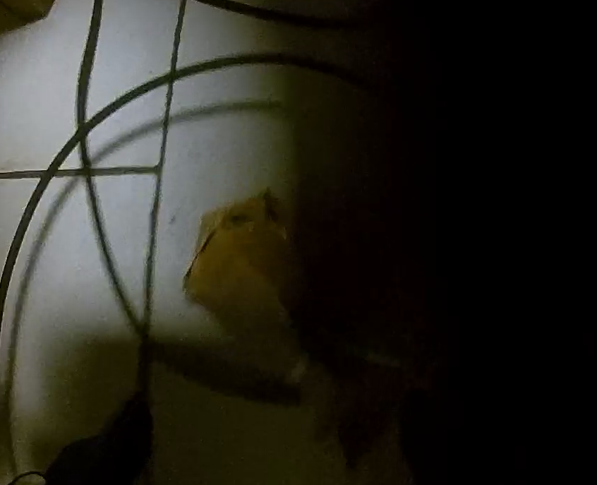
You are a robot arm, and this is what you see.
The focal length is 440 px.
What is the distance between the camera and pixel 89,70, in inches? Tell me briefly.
Along the camera's viewing axis, pixel 89,70 is 3.8 in out.

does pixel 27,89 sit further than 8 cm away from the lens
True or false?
true

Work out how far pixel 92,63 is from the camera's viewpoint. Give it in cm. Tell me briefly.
Pixel 92,63 is at a depth of 9.8 cm.

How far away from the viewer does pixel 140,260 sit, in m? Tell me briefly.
Pixel 140,260 sits 0.100 m from the camera.

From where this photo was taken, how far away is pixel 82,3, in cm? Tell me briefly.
From where the picture was taken, pixel 82,3 is about 9.7 cm away.

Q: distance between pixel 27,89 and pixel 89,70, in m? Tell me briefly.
Between pixel 27,89 and pixel 89,70, the distance is 0.019 m.

